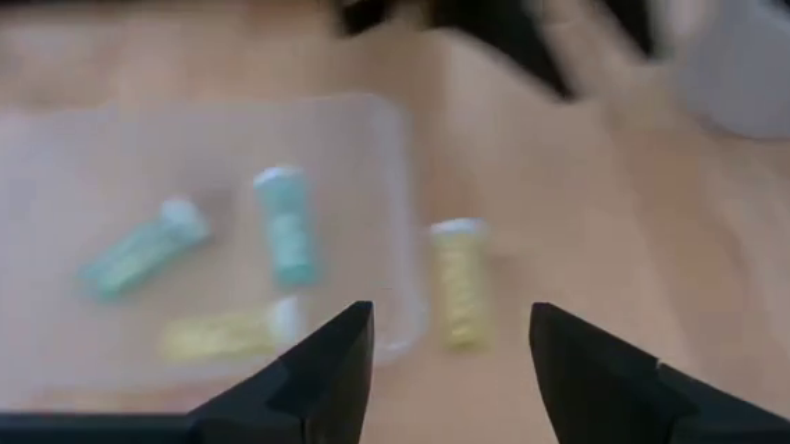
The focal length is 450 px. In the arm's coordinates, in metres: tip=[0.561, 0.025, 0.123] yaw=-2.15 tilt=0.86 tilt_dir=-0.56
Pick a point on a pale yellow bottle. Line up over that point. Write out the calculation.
Pale yellow bottle: pixel (461, 283)
Going straight down, the gripper lands at: (436, 414)
Gap right in the picture ~ 0.015 m
Gap up in the picture ~ 0.067 m
Picture right, in the arm's axes = (cos(yaw), sin(yaw)) = (cos(-2.15), sin(-2.15)) = (-0.547, -0.837)
Picture up, in the arm's axes = (-sin(yaw), cos(yaw)) = (0.837, -0.547)
Move = gap right * picture right + gap up * picture up = 0.015 * (-0.547, -0.837) + 0.067 * (0.837, -0.547) = (0.048, -0.049) m
Target = tip + move = (0.561, 0.025) + (0.048, -0.049) = (0.609, -0.024) m
Distance to move = sqrt(0.048**2 + (-0.049)**2) = 0.069 m
Lined up already (within 0.02 m)? 0.069 >= 0.02, so no
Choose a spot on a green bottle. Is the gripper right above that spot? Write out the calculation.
Green bottle: pixel (139, 248)
Going straight down, the gripper lands at: (436, 414)
Gap right in the picture ~ -0.164 m
Gap up in the picture ~ 0.085 m
Picture right, in the arm's axes = (cos(yaw), sin(yaw)) = (cos(-2.15), sin(-2.15)) = (-0.547, -0.837)
Picture up, in the arm's axes = (-sin(yaw), cos(yaw)) = (0.837, -0.547)
Move = gap right * picture right + gap up * picture up = -0.164 * (-0.547, -0.837) + 0.085 * (0.837, -0.547) = (0.161, 0.091) m
Target = tip + move = (0.561, 0.025) + (0.161, 0.091) = (0.722, 0.116) m
Distance to move = sqrt(0.161**2 + 0.091**2) = 0.185 m
Lined up (within 0.02 m)? 0.185 >= 0.02, so no
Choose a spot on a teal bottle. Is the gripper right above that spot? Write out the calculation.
Teal bottle: pixel (285, 226)
Going straight down, the gripper lands at: (436, 414)
Gap right in the picture ~ -0.085 m
Gap up in the picture ~ 0.101 m
Picture right, in the arm's axes = (cos(yaw), sin(yaw)) = (cos(-2.15), sin(-2.15)) = (-0.547, -0.837)
Picture up, in the arm's axes = (-sin(yaw), cos(yaw)) = (0.837, -0.547)
Move = gap right * picture right + gap up * picture up = -0.085 * (-0.547, -0.837) + 0.101 * (0.837, -0.547) = (0.131, 0.016) m
Target = tip + move = (0.561, 0.025) + (0.131, 0.016) = (0.692, 0.041) m
Distance to move = sqrt(0.131**2 + 0.016**2) = 0.132 m
Lined up (within 0.02 m)? 0.132 >= 0.02, so no
